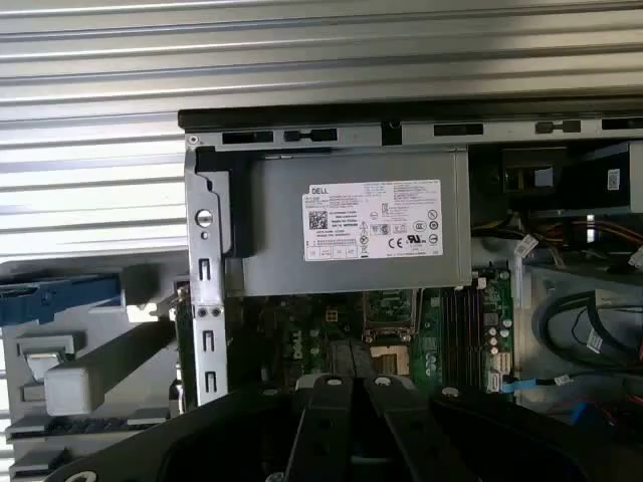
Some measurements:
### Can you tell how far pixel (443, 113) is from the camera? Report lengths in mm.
210

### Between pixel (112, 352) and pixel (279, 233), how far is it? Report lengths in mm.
160

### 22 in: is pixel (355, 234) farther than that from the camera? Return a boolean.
false

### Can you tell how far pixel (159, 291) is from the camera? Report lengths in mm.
373

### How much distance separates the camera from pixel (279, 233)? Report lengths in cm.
22.2

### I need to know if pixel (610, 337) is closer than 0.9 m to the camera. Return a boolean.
true

